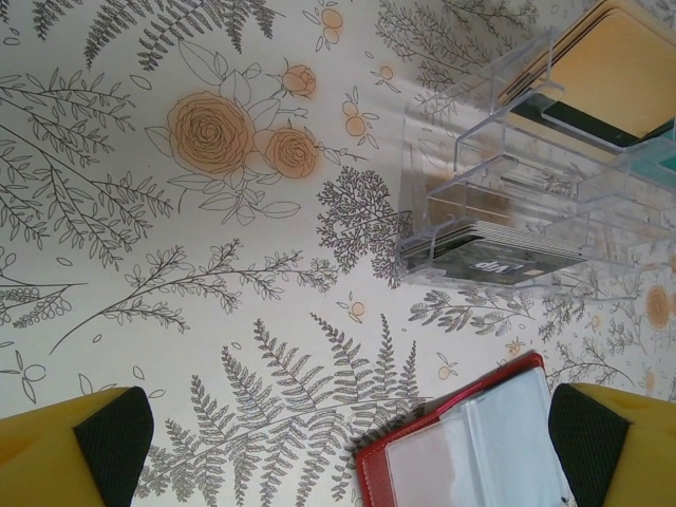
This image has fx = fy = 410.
Prompt: If you measured from the camera, would point (303, 294) or the card holder at (465, 449) be closer? Answer in a sentence.
Response: Looking at point (303, 294) and the card holder at (465, 449), what sits nearer the lens is point (303, 294).

Prompt: Give me the depth of point (314, 413). Answer in a sentence.
Response: Point (314, 413) lies at roughly 211 mm from the camera.

Prompt: Which would the camera see as farther away: point (4, 148) or point (386, 479)? Answer in a sentence.
Response: When point (4, 148) and point (386, 479) are compared by camera distance, the farther is point (386, 479).

Prompt: quick q: point (388, 317) under 300 mm from the cam?
Response: yes

Prompt: If I'm looking through this camera, how far away is point (271, 221)? Answer in a sentence.
Response: Seen from the camera, point (271, 221) lies at a depth of 206 mm.

